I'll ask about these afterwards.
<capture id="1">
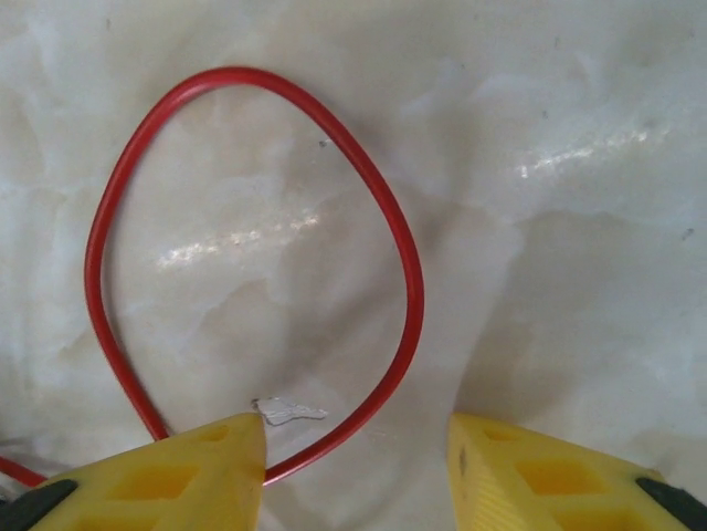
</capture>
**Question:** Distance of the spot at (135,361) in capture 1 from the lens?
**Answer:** 102 mm

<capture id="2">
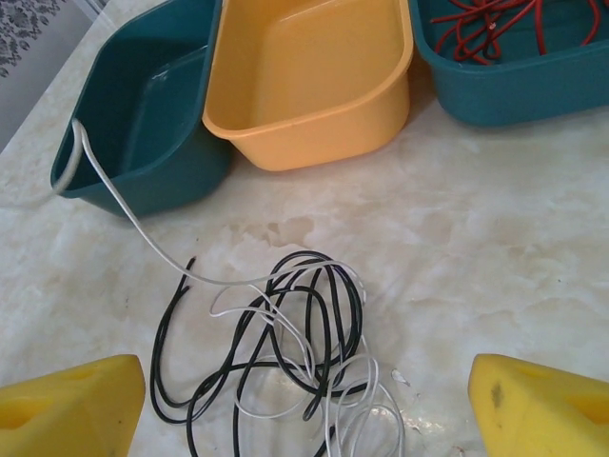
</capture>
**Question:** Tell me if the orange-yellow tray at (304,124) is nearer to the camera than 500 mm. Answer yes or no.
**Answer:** yes

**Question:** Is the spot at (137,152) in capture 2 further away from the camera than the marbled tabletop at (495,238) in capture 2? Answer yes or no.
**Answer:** yes

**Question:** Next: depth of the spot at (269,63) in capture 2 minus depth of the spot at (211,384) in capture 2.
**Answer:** 142 mm

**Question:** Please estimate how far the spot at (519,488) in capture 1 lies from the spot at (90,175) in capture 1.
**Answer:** 101 mm

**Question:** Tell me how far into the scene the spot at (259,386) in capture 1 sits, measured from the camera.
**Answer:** 98 mm

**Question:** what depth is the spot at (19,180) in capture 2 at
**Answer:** 485 mm

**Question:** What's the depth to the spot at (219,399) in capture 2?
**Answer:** 248 mm

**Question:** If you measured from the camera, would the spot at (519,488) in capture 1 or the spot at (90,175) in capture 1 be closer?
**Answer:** the spot at (519,488) in capture 1

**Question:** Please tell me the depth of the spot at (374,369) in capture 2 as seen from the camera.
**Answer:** 221 mm

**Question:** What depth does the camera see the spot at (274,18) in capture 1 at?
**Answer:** 79 mm

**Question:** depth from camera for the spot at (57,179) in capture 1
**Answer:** 95 mm

